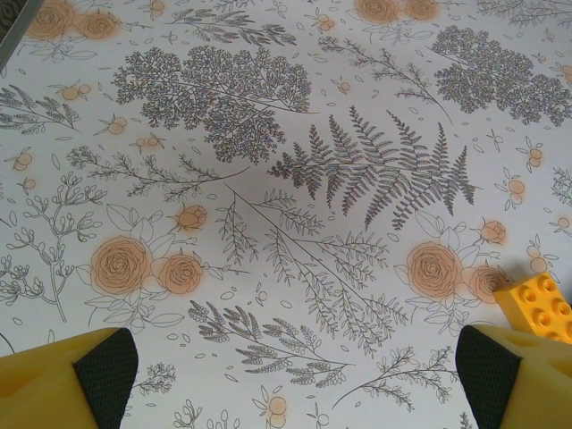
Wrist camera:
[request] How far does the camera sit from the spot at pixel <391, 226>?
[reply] I'd say 25.4 cm.
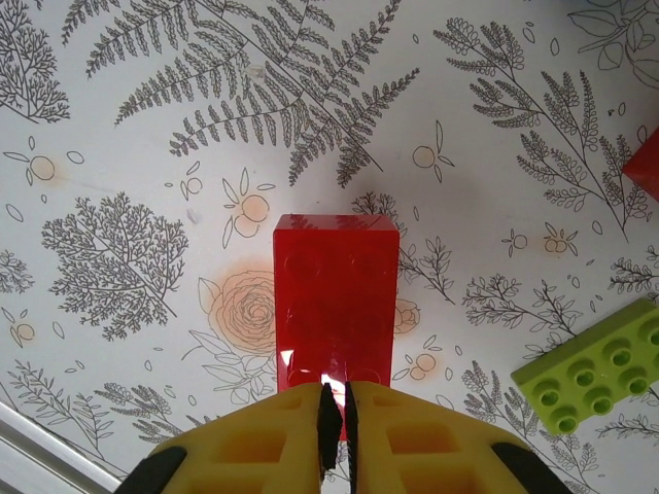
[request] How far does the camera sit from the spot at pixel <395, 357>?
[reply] I'd say 17.4 cm.
